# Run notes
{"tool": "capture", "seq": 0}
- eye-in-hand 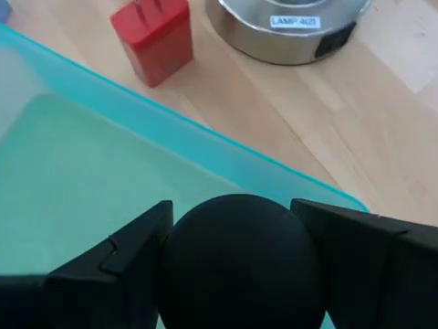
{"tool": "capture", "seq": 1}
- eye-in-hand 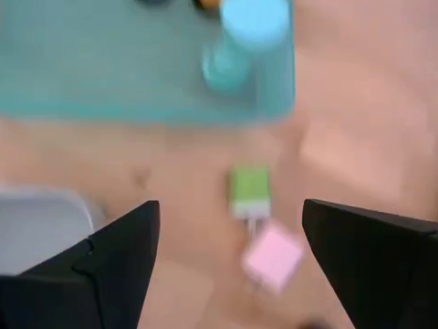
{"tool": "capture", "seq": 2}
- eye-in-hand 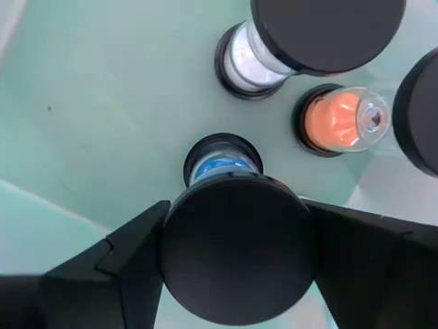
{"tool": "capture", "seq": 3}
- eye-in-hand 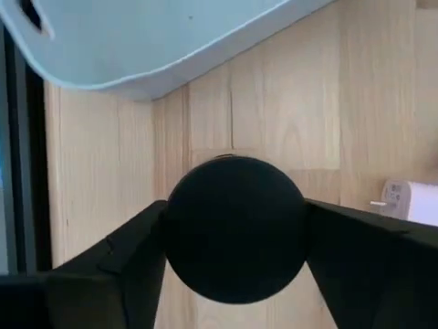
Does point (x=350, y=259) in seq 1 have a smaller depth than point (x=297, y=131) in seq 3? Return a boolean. true
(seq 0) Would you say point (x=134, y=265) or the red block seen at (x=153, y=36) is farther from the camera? the red block seen at (x=153, y=36)
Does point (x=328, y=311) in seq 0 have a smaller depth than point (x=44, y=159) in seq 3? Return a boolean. true
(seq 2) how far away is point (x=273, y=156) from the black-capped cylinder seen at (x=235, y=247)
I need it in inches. approximately 5 inches
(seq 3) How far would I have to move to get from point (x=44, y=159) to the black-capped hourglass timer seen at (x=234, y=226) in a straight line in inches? approximately 6 inches
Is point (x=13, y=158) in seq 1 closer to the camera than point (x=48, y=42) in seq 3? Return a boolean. false
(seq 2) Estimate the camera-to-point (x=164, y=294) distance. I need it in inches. approximately 8 inches
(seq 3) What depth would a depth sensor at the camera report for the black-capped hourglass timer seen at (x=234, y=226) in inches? approximately 4 inches
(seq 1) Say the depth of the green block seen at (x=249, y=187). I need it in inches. approximately 10 inches
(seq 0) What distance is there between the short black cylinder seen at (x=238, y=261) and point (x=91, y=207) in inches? approximately 6 inches
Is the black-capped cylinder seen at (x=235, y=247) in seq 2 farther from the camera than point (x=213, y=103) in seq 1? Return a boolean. false
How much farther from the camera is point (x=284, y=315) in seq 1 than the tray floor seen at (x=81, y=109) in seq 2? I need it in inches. 4 inches
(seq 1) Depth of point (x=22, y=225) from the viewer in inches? approximately 9 inches
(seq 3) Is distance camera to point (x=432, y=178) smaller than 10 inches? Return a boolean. true
